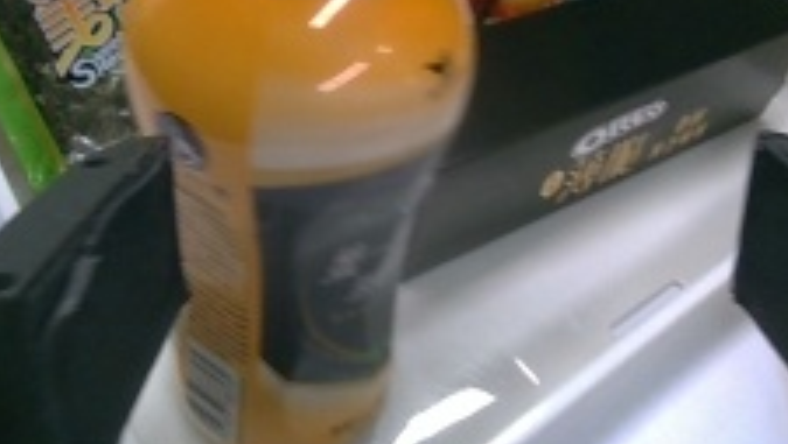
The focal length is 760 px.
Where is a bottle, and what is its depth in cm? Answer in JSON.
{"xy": [299, 47], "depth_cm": 11.1}
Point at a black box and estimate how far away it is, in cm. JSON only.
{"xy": [628, 71], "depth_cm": 24.5}
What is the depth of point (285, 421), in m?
0.175
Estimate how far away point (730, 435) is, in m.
0.220
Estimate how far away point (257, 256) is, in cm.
13.5
